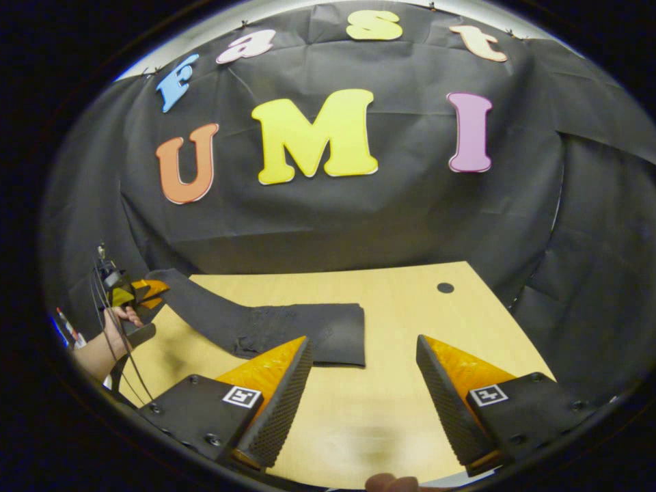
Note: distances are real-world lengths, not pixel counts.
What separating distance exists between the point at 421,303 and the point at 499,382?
0.52m

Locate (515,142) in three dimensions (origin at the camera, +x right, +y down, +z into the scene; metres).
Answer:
(0.589, -0.404, 0.434)

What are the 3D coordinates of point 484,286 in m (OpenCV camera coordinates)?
(0.478, 0.143, 0.536)

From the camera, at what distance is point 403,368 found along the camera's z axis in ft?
1.18

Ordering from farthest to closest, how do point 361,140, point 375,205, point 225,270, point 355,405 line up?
1. point 225,270
2. point 375,205
3. point 361,140
4. point 355,405

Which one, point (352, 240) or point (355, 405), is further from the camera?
point (352, 240)

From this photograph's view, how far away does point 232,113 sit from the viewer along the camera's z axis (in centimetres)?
52.8

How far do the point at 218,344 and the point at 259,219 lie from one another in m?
0.44

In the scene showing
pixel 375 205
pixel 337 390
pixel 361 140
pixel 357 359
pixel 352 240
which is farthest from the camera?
pixel 352 240

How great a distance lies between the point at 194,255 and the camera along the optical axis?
31.60 inches

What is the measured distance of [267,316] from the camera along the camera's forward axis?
0.54 meters

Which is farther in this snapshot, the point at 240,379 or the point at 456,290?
the point at 456,290

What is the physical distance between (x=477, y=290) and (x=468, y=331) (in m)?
0.19

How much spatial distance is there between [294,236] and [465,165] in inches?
23.02

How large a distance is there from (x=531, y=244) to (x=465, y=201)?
38.5 cm

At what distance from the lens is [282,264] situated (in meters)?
0.77

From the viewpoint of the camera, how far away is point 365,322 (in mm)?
515

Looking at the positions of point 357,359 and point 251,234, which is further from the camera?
point 251,234

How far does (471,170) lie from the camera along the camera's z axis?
1.689ft

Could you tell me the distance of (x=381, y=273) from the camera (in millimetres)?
711

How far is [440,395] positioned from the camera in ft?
0.25

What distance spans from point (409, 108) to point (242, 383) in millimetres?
693

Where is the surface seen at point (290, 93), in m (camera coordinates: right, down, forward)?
(-0.135, -0.508, 0.492)
